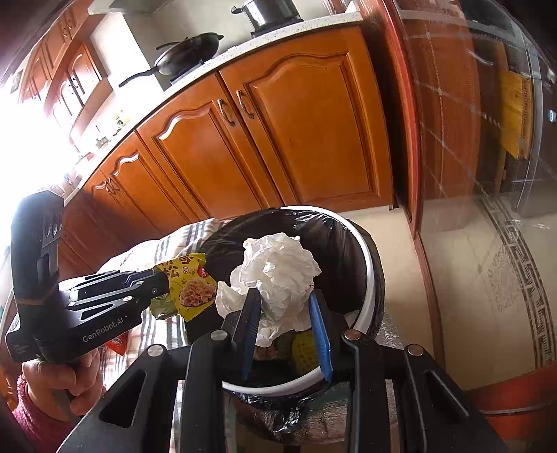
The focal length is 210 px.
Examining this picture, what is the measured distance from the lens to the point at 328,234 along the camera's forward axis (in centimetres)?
23.4

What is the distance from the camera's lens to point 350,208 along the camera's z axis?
84.9 centimetres

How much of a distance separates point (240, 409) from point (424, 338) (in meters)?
0.565

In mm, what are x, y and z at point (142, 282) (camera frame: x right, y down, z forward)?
(-104, 33, 132)

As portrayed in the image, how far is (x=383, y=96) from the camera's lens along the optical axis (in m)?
0.523

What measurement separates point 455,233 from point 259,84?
2.147 ft

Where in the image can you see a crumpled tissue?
[279, 268]

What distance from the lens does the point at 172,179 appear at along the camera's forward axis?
860mm

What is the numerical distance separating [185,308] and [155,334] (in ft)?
0.457

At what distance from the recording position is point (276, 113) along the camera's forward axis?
600 millimetres

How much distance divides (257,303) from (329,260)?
168 mm

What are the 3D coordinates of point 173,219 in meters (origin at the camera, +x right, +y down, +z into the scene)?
(-0.597, -0.108, 1.064)

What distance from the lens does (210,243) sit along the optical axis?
0.810 ft

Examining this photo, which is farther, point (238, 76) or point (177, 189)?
point (177, 189)

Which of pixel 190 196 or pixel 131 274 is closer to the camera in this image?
pixel 131 274

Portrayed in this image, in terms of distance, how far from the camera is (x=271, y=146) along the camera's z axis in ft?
2.277

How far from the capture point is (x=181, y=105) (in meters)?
0.590

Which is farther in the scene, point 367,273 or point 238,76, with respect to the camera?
point 238,76
